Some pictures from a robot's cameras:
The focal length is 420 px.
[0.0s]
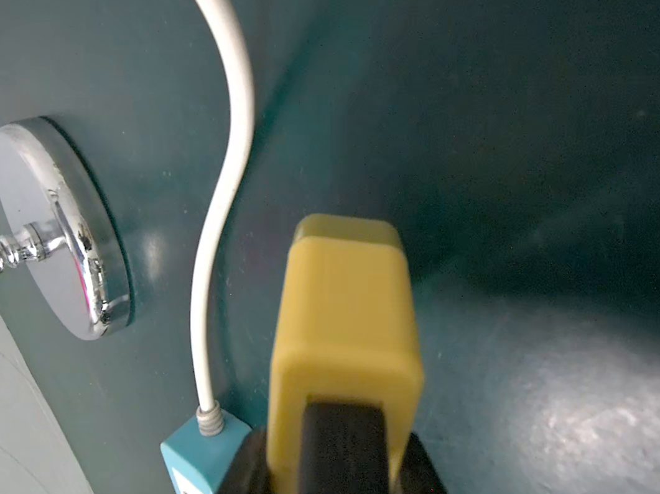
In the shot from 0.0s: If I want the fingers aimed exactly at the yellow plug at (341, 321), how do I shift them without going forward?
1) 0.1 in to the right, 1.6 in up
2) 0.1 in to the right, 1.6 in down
1
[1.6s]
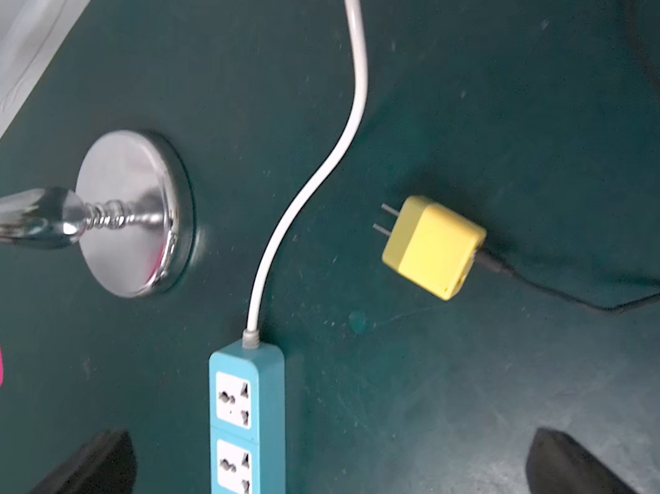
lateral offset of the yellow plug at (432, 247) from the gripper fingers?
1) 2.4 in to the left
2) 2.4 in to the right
2
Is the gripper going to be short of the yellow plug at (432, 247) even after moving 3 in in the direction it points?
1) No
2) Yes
2
